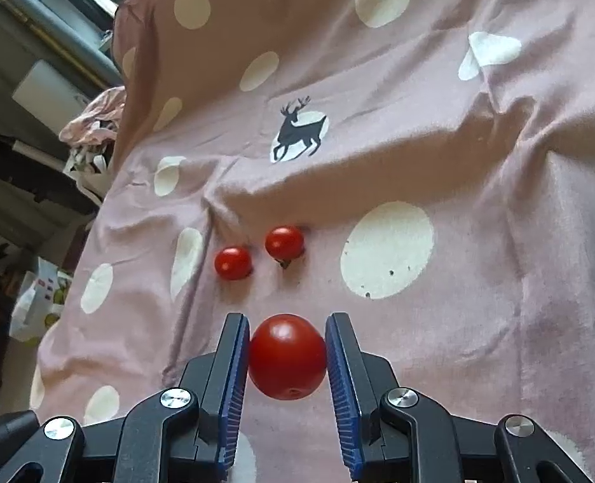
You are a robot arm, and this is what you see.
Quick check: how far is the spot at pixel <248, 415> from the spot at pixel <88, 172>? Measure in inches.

25.7

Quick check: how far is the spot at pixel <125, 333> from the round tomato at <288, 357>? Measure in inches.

12.9

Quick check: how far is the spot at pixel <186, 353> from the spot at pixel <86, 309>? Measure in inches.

9.5

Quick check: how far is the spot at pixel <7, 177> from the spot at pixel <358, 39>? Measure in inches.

50.8

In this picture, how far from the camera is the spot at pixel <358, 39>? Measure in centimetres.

38.5

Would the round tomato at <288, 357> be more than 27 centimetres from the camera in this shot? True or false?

False.

